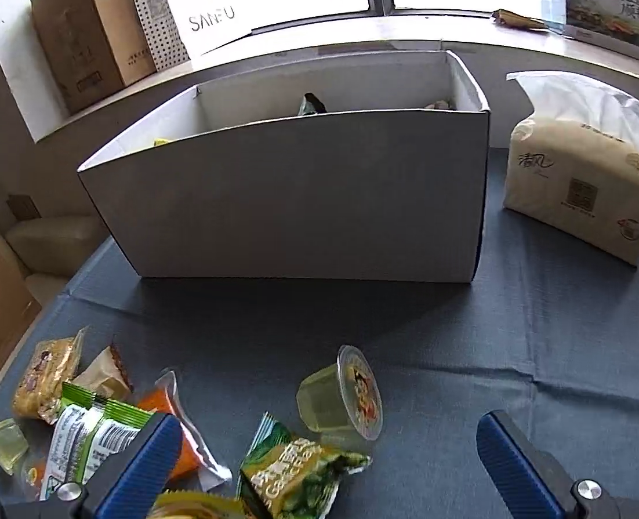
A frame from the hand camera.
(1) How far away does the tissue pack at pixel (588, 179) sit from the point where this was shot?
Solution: Approx. 20.6 centimeters
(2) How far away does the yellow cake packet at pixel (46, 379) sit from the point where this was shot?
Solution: Approx. 19.8 centimeters
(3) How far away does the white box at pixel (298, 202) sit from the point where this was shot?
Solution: Approx. 21.5 centimeters
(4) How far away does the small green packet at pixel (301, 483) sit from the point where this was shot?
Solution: Approx. 12.0 centimeters
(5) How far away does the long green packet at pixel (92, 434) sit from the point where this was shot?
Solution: Approx. 15.0 centimeters
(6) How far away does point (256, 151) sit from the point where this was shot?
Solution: Approx. 19.6 centimeters
